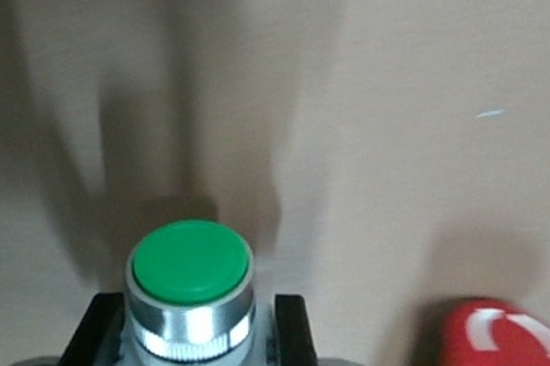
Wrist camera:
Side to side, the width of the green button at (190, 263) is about 24 mm.
